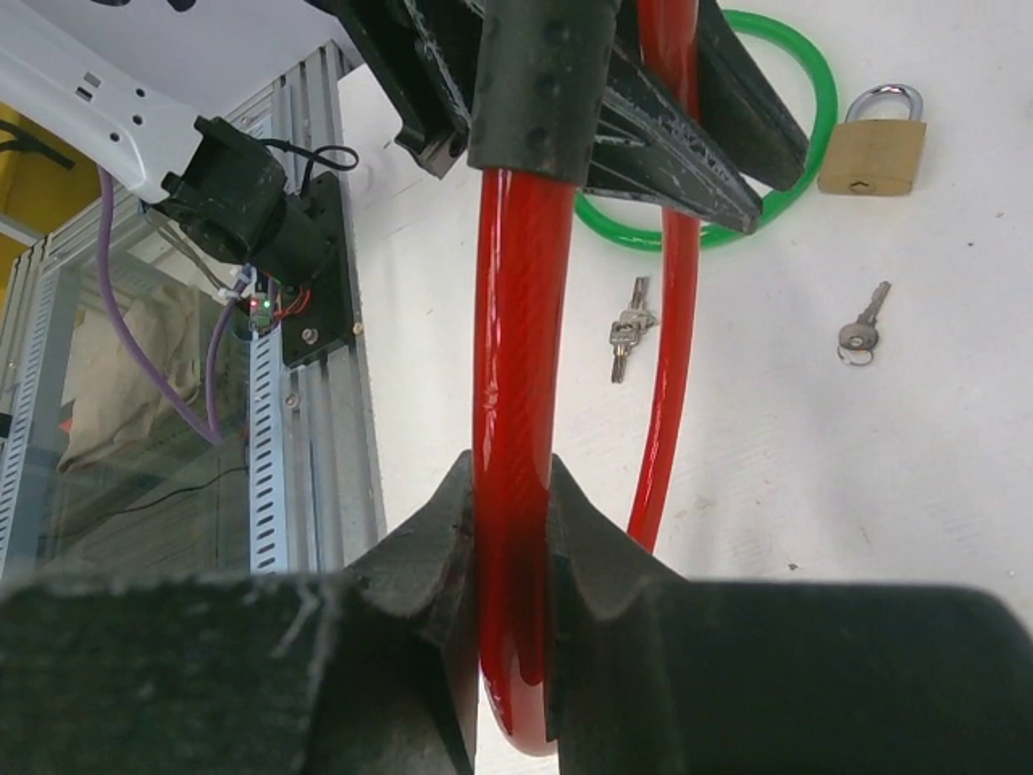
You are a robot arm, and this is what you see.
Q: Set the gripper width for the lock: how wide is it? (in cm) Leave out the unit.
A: 4.6
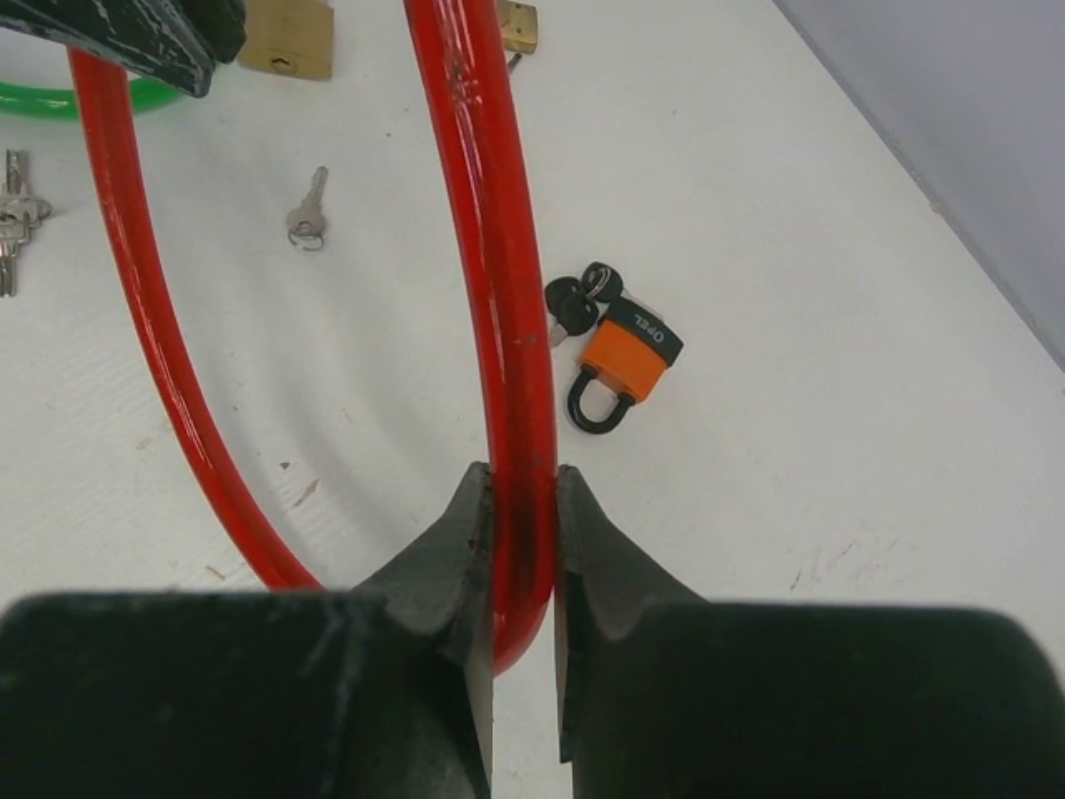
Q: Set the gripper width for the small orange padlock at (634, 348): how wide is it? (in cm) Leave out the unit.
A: 4.1
